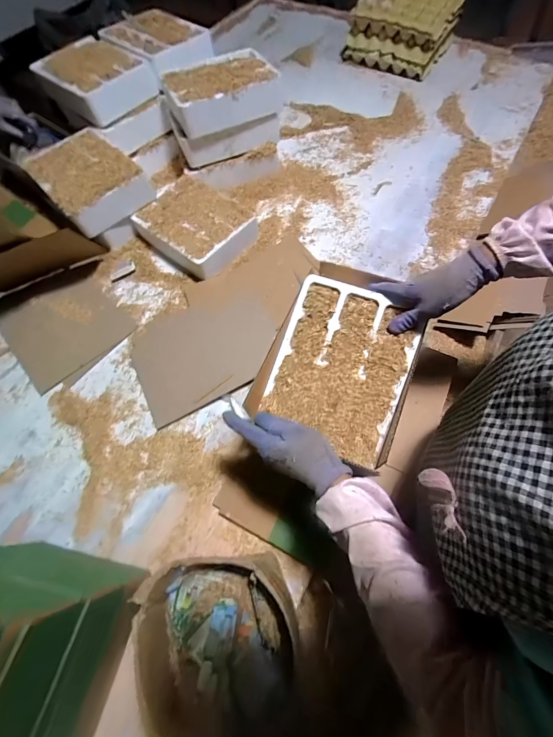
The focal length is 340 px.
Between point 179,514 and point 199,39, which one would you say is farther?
point 199,39

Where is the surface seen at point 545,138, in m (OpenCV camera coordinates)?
(0.803, -0.689, 0.916)

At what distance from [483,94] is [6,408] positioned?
1.525 meters

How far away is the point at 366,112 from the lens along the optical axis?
3.611 feet

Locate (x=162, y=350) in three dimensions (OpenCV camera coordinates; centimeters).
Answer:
(-22.9, -3.8, 71.2)

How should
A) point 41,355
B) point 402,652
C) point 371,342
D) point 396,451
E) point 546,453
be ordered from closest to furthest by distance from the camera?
point 546,453
point 402,652
point 371,342
point 396,451
point 41,355

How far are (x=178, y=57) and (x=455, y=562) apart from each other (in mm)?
1083

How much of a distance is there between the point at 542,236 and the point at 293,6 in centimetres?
157.1

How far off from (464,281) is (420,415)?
0.274 meters

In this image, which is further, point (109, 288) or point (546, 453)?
point (109, 288)

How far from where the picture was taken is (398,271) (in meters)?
0.737

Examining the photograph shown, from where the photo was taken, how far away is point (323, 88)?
1106 millimetres

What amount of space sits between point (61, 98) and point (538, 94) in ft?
4.397

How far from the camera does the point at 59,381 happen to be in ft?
2.304

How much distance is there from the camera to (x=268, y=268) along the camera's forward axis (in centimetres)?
74.7

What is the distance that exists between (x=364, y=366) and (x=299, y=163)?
0.701 m

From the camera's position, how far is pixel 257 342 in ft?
2.262

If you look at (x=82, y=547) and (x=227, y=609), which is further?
(x=82, y=547)

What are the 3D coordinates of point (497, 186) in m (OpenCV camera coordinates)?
(0.574, -0.471, 0.810)

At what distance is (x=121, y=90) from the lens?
2.499 feet

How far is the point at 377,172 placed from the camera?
85.9 centimetres

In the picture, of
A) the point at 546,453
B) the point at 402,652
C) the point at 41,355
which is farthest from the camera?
the point at 41,355

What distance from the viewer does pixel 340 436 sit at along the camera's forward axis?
465 millimetres
